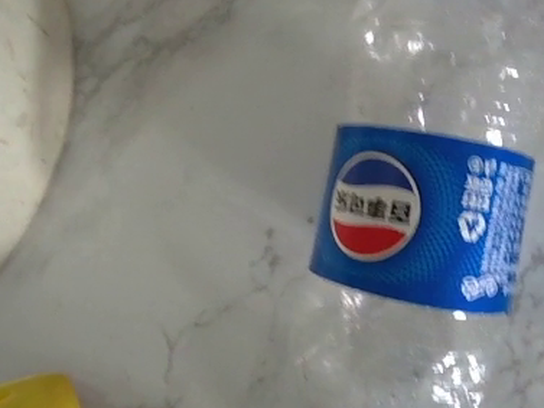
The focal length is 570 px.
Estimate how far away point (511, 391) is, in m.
0.177
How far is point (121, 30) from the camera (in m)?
0.233
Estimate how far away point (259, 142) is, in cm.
21.1
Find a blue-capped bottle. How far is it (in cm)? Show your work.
Pixel: (396, 317)
Edge pixels: (317, 233), (516, 269)
Span in pixels = √((516 - 317)² + (269 - 233)²) = 202 px
Real span ≈ 5.2 cm
Depth = focal length × real span / span in pixels = 570 × 5.2 / 202 = 14.7 cm
